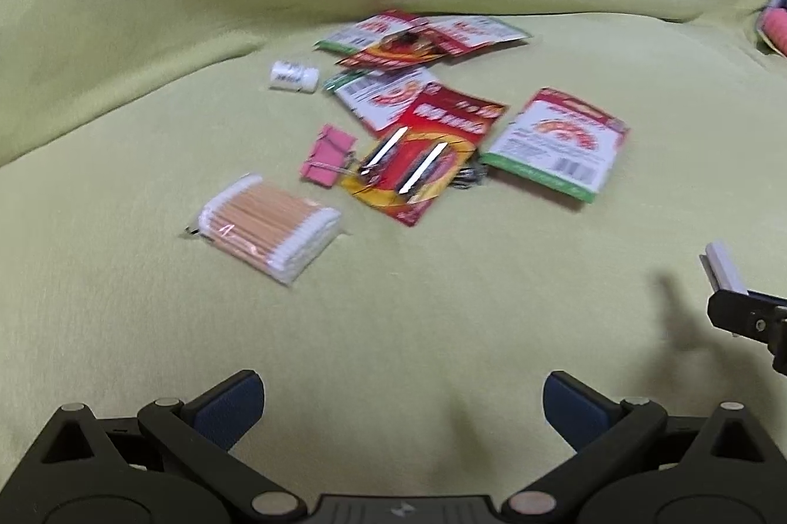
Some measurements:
Operator: longest dimension the pink binder clip
Robot: approx. 4.0 centimetres
Operator: Distance of the pink binder clip from the lens?
Robot: approx. 29.7 centimetres
Operator: How far from the camera would you say the white bottle is?
Robot: approx. 37.8 centimetres
Operator: Can you tell how far the cotton swab packet is from the camera?
Robot: approx. 24.5 centimetres
